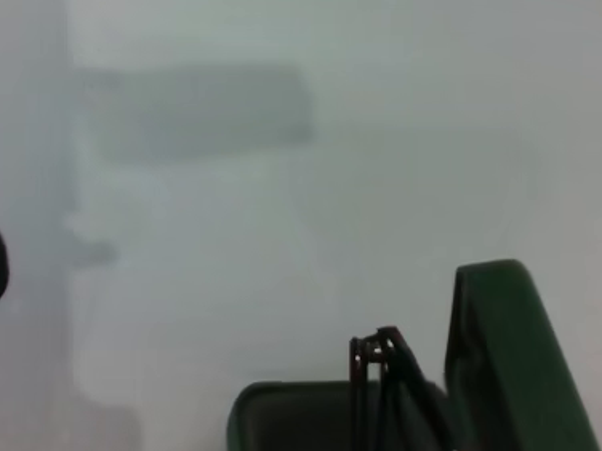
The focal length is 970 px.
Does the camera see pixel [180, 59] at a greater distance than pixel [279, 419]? yep
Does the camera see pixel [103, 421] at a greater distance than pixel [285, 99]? nope
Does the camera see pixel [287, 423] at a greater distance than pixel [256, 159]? nope
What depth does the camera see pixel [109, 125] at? 37.1 cm
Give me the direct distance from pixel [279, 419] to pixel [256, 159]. 12.0 cm
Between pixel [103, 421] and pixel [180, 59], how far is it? 16.6 cm
